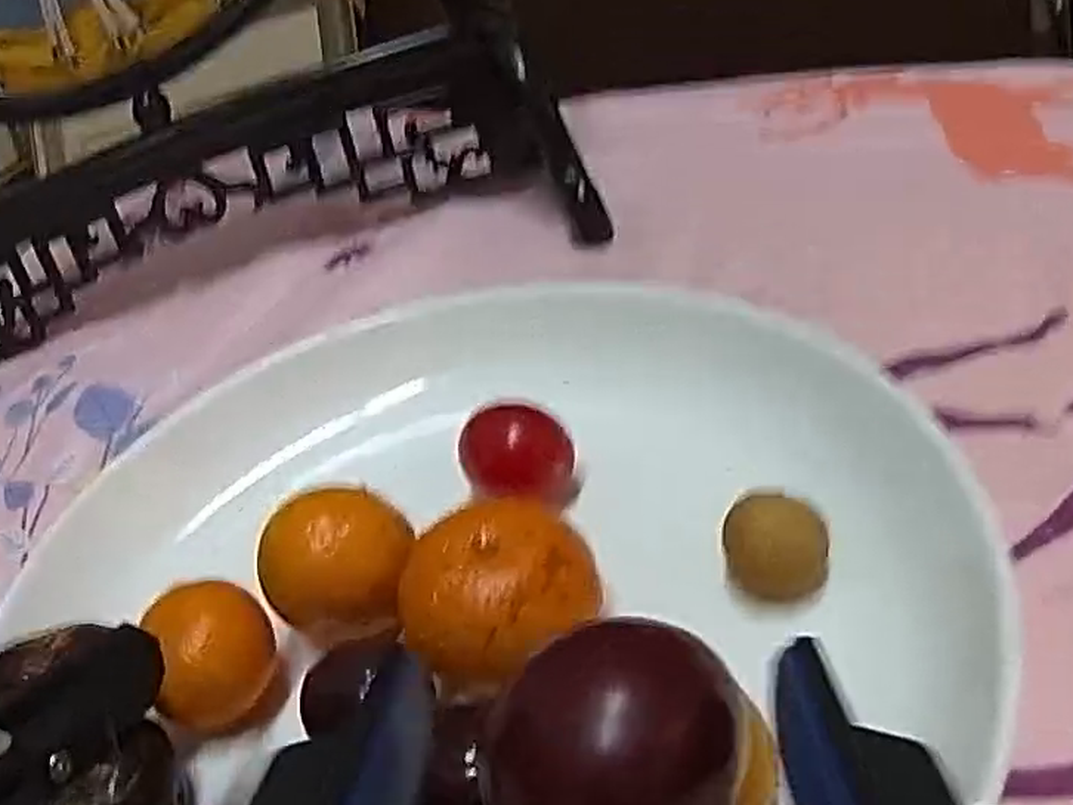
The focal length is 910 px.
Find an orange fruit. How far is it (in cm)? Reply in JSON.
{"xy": [336, 545], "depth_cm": 20.3}
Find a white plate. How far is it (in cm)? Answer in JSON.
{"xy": [689, 406], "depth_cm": 26.0}
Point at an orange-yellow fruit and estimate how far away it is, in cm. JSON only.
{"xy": [213, 632], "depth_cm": 19.5}
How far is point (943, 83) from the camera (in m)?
0.465
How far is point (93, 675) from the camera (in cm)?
14.0
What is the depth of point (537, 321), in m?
0.286
